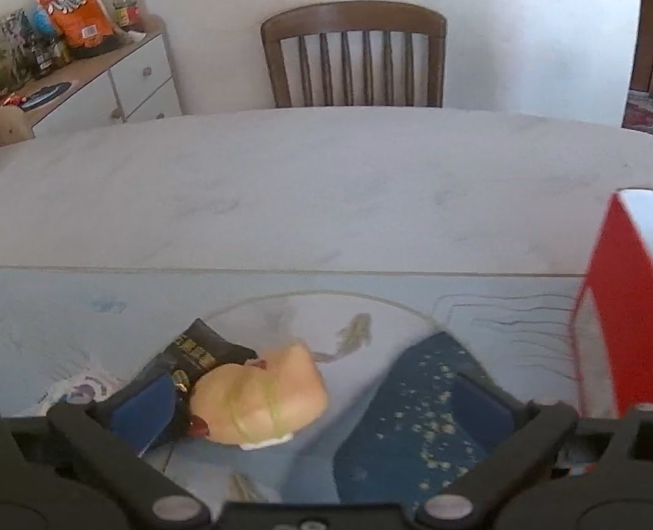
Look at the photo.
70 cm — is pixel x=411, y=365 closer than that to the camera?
Yes.

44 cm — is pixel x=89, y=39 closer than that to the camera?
No.

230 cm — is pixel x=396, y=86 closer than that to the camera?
Yes.

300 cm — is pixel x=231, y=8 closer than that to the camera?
Yes.

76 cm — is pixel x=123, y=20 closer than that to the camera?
No.

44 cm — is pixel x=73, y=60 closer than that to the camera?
No.

